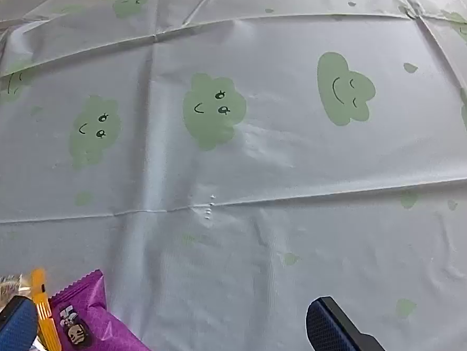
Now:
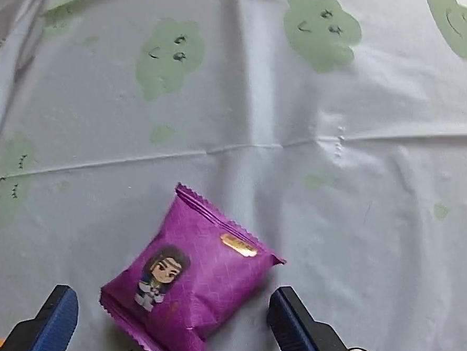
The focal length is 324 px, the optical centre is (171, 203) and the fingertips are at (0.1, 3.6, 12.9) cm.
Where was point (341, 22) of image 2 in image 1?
[230, 102]
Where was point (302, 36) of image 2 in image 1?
[196, 117]
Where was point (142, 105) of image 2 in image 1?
[71, 174]
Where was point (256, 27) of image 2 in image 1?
[160, 109]
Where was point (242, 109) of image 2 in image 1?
[141, 181]
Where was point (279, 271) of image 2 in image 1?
[161, 304]
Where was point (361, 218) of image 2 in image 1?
[222, 266]
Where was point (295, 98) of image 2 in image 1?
[182, 171]
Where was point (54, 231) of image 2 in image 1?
[5, 271]
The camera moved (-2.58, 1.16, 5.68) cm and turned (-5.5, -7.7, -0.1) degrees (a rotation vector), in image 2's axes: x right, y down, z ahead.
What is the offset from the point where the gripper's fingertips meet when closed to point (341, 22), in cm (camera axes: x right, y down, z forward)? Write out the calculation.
Same point in image 1: (230, 102)
Lens distortion: too large to triangulate
Depth by eye ~ 14.2 cm
Right of the camera ~ 9.5 cm
Down from the camera ~ -10.1 cm
From the fingertips = (right, down, depth) - fingertips = (9.5, -10.1, 14.2) - (0.1, 3.6, 12.9) = (9.4, -13.7, 1.3) cm
Between the fingers? no
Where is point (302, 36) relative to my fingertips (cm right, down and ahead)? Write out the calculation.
Same point in image 1: (196, 117)
Lens distortion: too large to triangulate
Depth by eye ~ 14.9 cm
Right of the camera ~ 7.1 cm
Down from the camera ~ -9.1 cm
From the fingertips = (right, down, depth) - fingertips = (7.1, -9.1, 14.9) - (0.1, 3.6, 12.9) = (7.0, -12.7, 2.0) cm
Between the fingers? no
